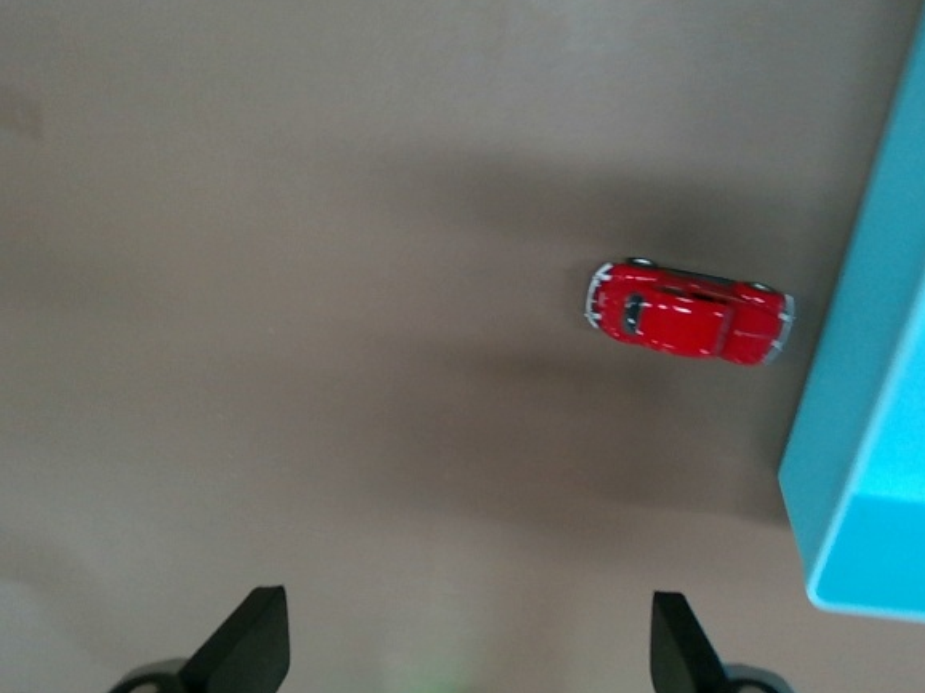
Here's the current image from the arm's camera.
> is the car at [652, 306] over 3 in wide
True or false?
False
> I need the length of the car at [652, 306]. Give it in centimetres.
11.3 cm
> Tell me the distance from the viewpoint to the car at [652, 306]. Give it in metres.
0.328 m
